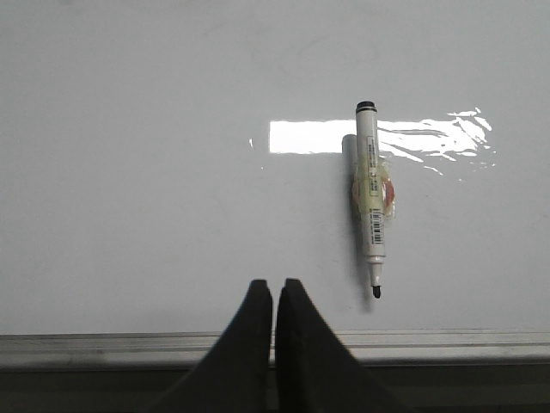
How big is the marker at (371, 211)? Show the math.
Real size: about 13.9 cm
Edge pixels: (363, 101), (378, 298)
Size in pixels = sqrt((378 - 363)^2 + (298 - 101)^2) = 198 px
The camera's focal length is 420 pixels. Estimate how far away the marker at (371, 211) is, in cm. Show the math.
Distance from the camera = focal length * real size / size in pixels = 420 * 13.9 / 198 = 29.5 cm
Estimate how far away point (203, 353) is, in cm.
26.7
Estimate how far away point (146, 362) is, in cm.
26.2
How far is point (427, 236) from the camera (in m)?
0.310
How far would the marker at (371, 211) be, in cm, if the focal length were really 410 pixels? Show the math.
Distance from the camera = focal length * real size / size in pixels = 410 * 13.9 / 198 = 28.8 cm
